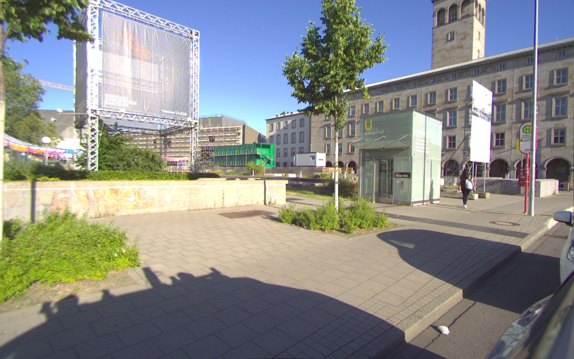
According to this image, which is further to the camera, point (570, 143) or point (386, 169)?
point (570, 143)

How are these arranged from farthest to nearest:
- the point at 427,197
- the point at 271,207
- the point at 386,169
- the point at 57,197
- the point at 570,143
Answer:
the point at 570,143 > the point at 386,169 > the point at 427,197 > the point at 271,207 > the point at 57,197

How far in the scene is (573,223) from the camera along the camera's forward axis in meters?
3.95

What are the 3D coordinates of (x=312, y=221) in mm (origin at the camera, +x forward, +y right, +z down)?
(7288, 720, 1072)

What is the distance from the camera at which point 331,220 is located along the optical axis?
7255mm

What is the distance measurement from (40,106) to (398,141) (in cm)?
7899

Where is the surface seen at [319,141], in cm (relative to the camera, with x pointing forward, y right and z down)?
(7642, 945, -857)

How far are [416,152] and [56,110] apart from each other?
53.0ft

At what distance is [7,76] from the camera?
3.87 metres

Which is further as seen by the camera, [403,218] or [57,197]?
[403,218]

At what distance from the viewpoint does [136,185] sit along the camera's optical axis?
8.43m

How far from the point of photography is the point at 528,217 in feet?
32.8

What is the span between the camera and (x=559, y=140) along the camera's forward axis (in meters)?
44.7

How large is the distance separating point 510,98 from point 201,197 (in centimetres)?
5480

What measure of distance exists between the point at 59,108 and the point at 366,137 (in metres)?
14.3

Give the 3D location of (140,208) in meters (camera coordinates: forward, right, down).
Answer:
(8.49, -4.08, 0.91)

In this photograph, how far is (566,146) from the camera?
42.0 metres

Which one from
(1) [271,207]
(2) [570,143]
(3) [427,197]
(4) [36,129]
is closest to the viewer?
(1) [271,207]

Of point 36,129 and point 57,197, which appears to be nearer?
point 57,197

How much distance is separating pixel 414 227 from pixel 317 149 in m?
69.8

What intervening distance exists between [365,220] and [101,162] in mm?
13393

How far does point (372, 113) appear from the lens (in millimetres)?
14822

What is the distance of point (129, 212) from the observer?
8.31 metres
